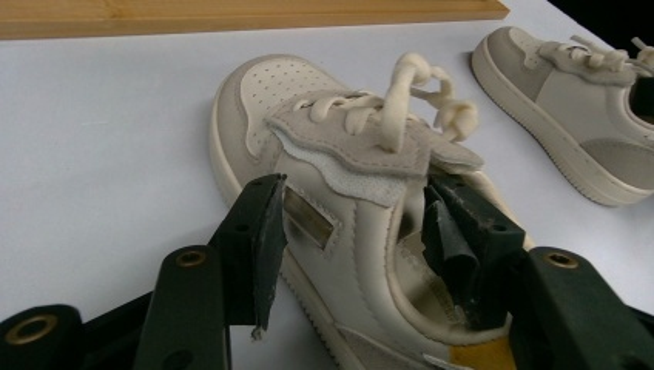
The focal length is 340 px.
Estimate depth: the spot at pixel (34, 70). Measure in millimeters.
153

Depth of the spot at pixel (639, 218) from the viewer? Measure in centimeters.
24

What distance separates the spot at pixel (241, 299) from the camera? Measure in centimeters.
7

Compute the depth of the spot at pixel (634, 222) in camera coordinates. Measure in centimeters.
23

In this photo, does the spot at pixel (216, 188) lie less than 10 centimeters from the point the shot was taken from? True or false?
False.

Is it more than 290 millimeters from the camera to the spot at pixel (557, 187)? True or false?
False.

